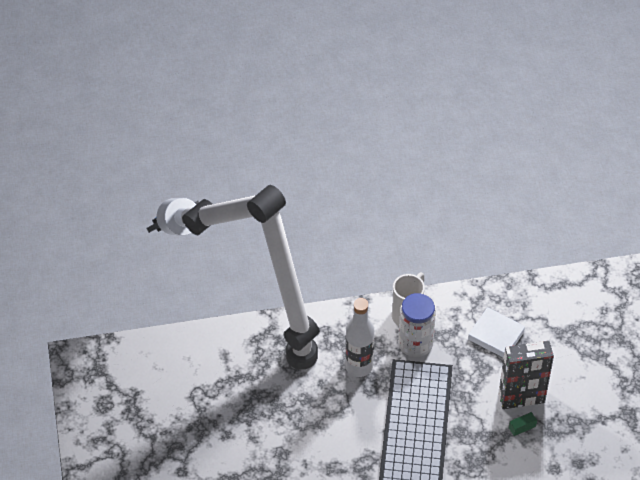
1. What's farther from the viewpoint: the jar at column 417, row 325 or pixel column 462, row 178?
I'd go with pixel column 462, row 178.
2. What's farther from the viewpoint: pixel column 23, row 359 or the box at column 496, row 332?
I'd go with pixel column 23, row 359.
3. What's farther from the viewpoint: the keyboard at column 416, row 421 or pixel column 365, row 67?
I'd go with pixel column 365, row 67.
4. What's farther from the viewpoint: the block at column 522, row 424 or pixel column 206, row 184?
I'd go with pixel column 206, row 184.
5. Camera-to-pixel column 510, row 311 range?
Its depth is about 12.8 ft.
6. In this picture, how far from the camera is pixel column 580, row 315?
Roughly 12.8 ft from the viewpoint.
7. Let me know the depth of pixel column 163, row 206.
Pixel column 163, row 206 sits about 12.4 ft away.
